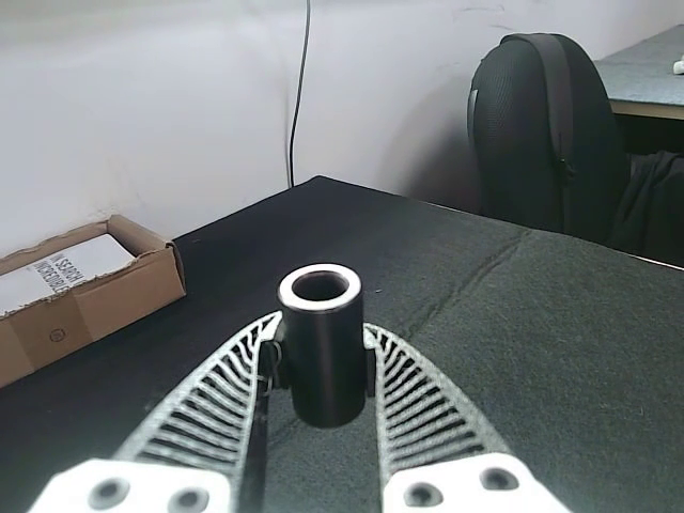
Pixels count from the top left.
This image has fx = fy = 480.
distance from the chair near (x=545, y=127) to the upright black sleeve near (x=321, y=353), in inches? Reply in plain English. Measured in 3D, the distance from the chair near (x=545, y=127) to the upright black sleeve near (x=321, y=353) is 27.4 inches.
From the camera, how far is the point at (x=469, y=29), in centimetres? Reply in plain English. Along the camera's viewing axis, the point at (x=469, y=29) is 80.4 centimetres out.
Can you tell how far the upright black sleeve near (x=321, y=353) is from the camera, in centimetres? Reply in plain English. The estimated depth of the upright black sleeve near (x=321, y=353) from the camera is 11.5 centimetres.
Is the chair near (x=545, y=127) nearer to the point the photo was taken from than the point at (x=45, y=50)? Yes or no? no
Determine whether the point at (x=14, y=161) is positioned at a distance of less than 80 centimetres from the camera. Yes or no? yes
